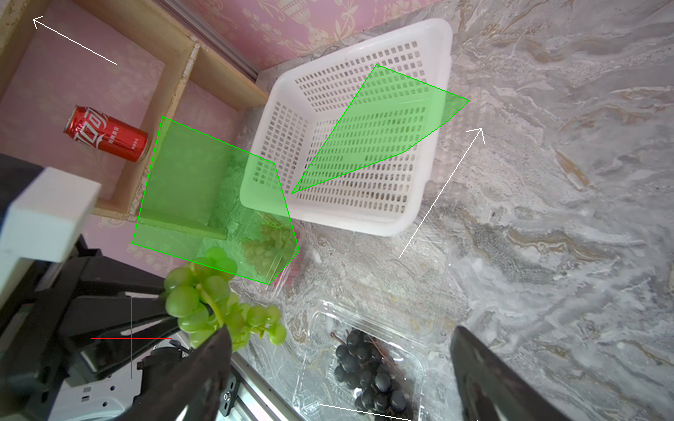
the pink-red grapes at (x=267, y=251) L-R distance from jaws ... 13 centimetres left
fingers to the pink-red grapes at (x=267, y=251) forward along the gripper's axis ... 30 centimetres
